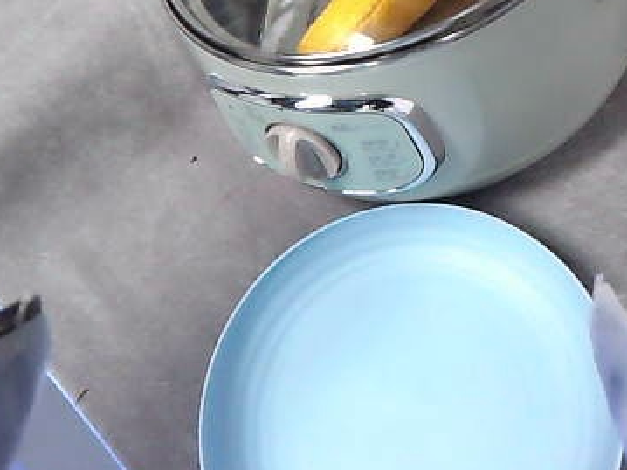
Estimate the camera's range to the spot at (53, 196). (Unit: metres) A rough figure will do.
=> That's 0.55 metres.
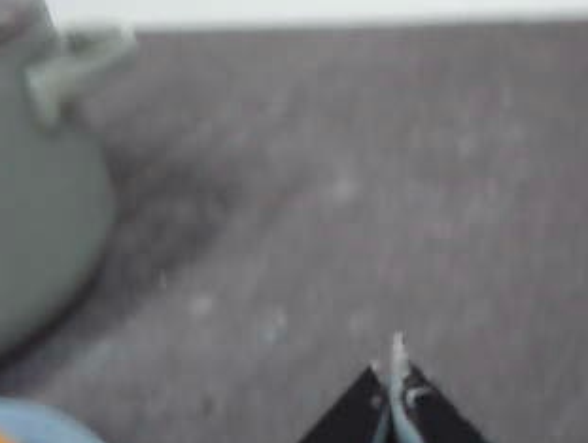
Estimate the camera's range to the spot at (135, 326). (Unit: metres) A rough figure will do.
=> That's 0.40 metres.
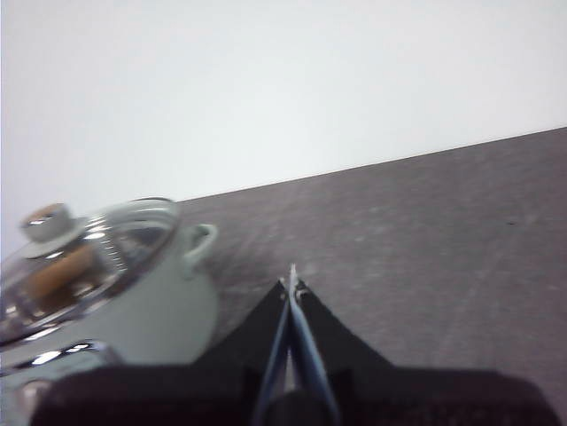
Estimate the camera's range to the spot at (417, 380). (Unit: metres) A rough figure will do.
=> That's 0.06 metres.
